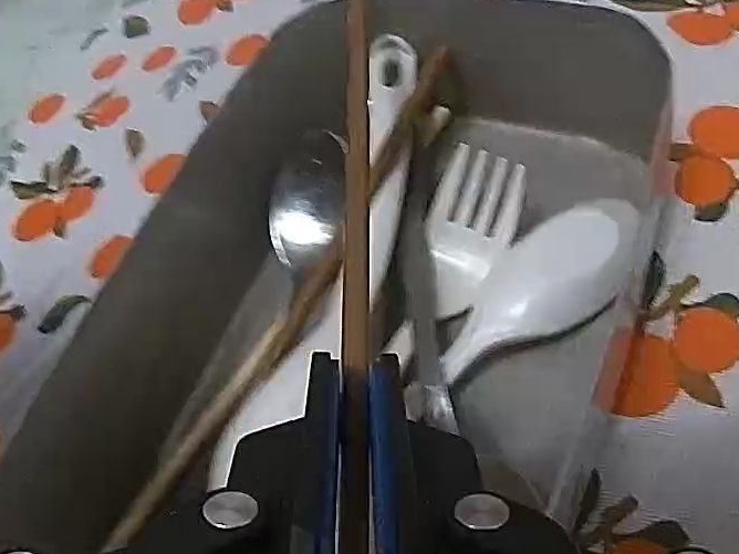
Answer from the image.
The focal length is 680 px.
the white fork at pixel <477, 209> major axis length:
5 centimetres.
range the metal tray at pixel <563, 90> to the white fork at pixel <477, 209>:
5 centimetres.
